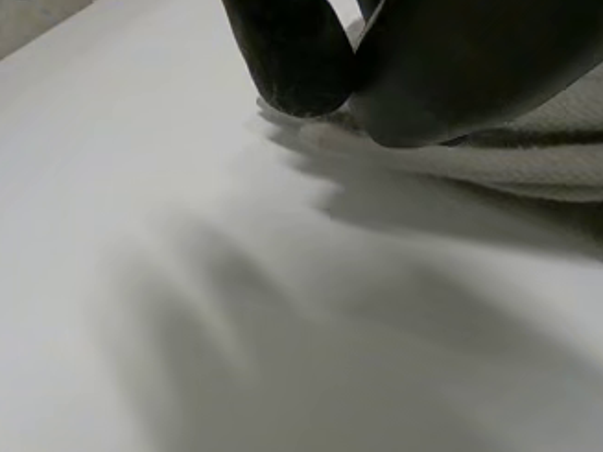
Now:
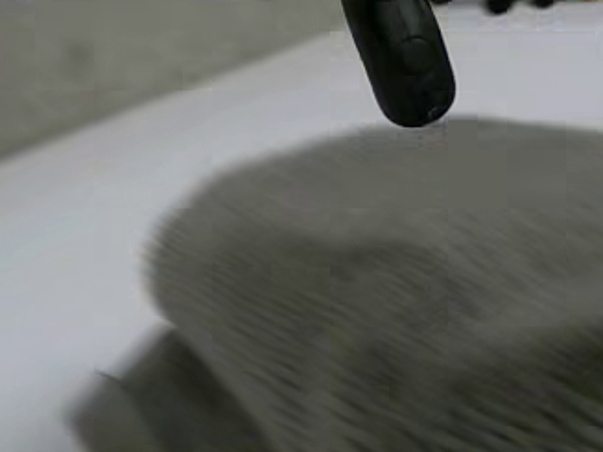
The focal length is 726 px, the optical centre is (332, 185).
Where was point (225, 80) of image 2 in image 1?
out of view
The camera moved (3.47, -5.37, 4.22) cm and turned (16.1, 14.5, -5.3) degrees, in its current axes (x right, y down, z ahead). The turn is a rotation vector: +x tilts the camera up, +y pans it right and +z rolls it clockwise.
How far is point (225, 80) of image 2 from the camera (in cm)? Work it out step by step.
Same point in image 1: out of view, so can't triangulate
Depth by eye ≈ 80.6 cm
